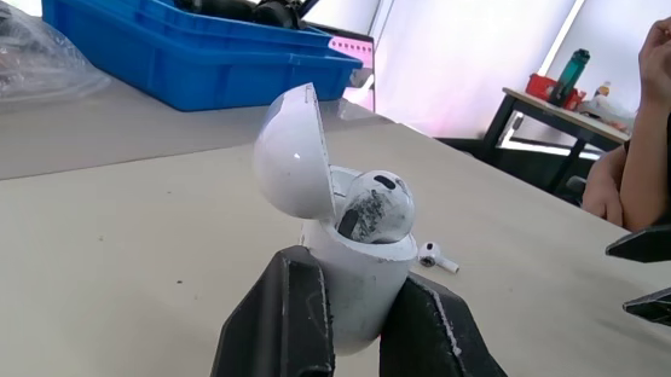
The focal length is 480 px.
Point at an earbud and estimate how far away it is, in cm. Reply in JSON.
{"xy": [377, 213], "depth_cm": 7.9}
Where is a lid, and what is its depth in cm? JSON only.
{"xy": [291, 169], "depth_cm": 7.2}
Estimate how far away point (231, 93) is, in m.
0.485
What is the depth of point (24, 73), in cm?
34.9
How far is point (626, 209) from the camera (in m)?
0.781
